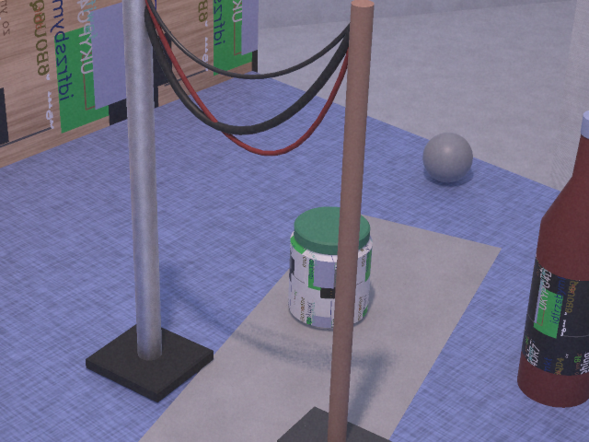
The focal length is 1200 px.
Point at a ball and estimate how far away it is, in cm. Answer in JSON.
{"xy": [447, 157], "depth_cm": 156.2}
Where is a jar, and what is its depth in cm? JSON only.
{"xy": [321, 267], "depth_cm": 125.4}
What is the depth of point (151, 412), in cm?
116.9
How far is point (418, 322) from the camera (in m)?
1.31
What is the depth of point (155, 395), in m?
1.18
